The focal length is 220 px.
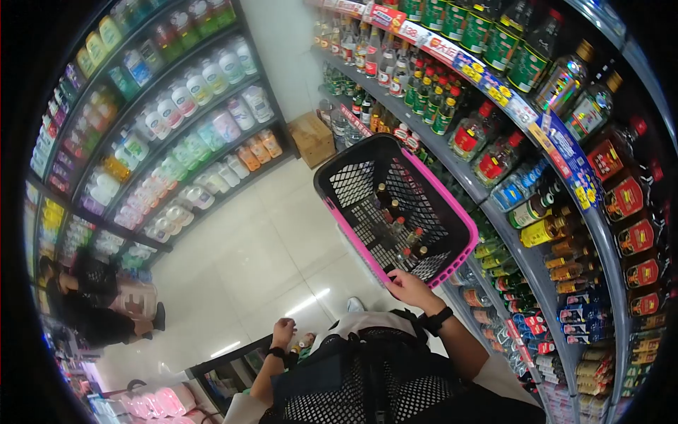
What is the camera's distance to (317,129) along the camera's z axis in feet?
4.427

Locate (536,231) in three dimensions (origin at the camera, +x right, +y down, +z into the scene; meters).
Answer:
(0.555, 0.039, 0.496)

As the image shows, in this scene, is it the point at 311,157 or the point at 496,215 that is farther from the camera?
the point at 311,157

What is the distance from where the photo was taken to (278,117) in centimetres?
114.1

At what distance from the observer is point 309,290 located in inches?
51.72

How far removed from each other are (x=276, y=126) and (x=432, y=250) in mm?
1155

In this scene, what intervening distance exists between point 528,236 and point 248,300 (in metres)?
1.525

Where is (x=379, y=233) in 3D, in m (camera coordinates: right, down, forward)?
(0.124, 0.076, 1.118)

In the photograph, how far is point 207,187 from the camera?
124.1cm

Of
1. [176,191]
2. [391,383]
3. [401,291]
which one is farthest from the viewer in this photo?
[176,191]

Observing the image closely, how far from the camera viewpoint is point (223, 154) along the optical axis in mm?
1131

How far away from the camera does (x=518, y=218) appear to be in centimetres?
53.8

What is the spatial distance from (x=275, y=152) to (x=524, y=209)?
1443 mm

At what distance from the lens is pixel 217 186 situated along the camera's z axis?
4.210ft

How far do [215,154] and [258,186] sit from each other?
0.432 metres

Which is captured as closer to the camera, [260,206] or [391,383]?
[391,383]

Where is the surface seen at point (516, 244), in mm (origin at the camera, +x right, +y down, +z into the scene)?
(545, 89, 586)

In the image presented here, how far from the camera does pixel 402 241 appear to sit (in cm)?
110.0

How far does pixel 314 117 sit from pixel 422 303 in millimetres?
1374

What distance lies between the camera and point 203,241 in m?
1.321

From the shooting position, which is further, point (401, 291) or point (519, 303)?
point (519, 303)

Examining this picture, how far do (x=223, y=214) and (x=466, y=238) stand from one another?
152.4 cm

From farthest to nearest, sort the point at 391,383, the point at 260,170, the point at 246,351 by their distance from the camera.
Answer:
the point at 260,170 → the point at 246,351 → the point at 391,383
